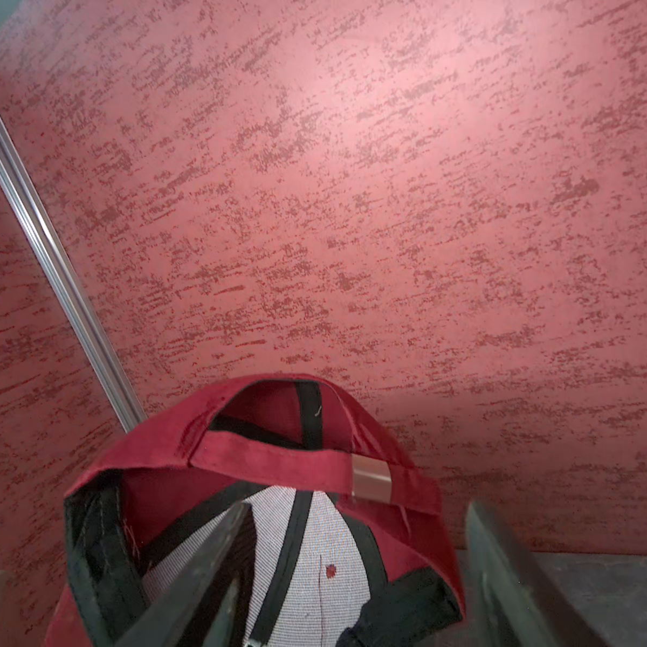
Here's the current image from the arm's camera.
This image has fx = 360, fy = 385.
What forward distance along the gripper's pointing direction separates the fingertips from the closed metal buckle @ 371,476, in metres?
0.062 metres
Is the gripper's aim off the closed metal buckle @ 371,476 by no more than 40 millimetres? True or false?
False
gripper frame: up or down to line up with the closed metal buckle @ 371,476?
Down
